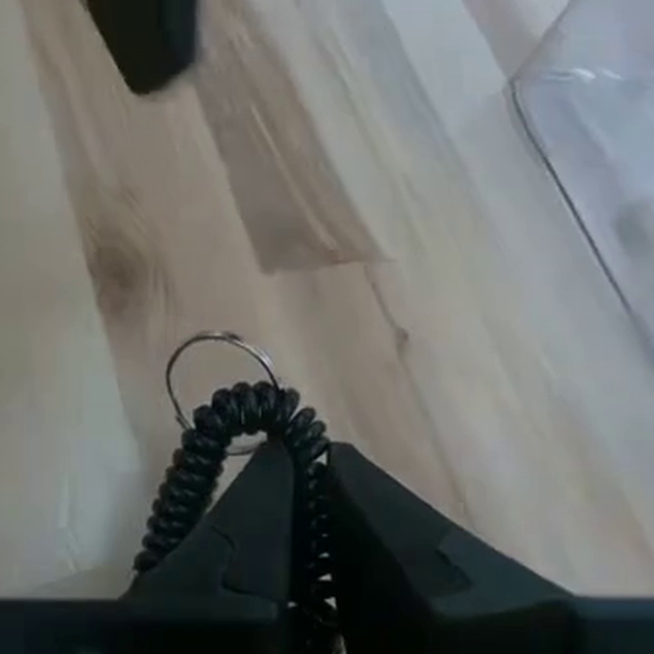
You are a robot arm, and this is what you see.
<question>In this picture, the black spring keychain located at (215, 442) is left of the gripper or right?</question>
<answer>I'm going with left.</answer>
